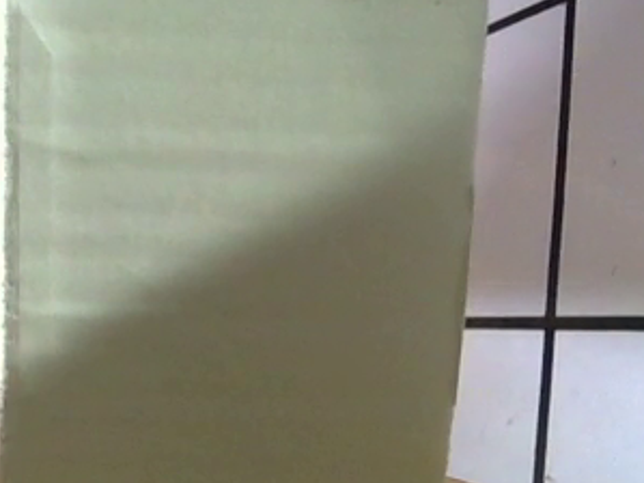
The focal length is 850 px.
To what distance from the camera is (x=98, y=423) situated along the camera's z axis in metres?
0.070

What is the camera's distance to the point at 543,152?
26.8 centimetres

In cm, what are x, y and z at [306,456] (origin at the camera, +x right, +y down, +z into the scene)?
(-0.1, 1.9, 7.5)

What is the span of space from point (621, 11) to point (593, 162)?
4.3cm

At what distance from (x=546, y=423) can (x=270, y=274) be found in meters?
0.193

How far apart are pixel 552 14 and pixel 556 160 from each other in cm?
4.8

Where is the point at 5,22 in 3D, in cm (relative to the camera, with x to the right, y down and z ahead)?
(-2.5, -1.7, 6.5)

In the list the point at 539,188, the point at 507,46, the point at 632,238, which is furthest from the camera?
the point at 507,46

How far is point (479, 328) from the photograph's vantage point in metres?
0.277

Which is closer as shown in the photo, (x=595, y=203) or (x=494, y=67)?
(x=595, y=203)

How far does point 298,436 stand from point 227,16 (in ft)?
0.118

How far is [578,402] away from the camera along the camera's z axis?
0.787ft

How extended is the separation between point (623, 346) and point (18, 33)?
0.651 ft

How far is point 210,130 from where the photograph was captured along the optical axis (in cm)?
6.9

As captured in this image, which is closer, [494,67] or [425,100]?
[425,100]

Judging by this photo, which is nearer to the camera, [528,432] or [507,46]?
[528,432]

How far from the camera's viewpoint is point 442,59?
72 mm

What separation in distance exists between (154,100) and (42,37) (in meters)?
0.010

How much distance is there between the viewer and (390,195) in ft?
0.238

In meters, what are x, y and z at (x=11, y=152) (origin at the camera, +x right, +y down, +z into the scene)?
(-0.025, -0.007, 0.066)

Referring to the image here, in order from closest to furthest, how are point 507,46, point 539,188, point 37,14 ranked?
point 37,14
point 539,188
point 507,46

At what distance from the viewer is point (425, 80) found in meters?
0.072

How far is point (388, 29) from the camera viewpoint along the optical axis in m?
0.070
